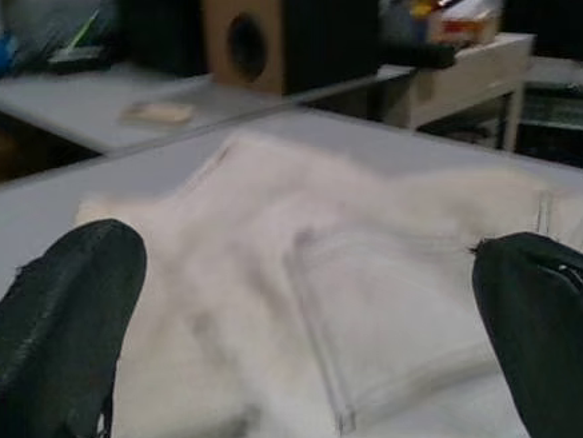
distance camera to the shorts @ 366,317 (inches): 13.3
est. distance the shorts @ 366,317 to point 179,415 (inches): 5.1
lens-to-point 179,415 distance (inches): 10.6
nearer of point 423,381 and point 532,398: point 532,398
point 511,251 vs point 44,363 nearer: point 44,363
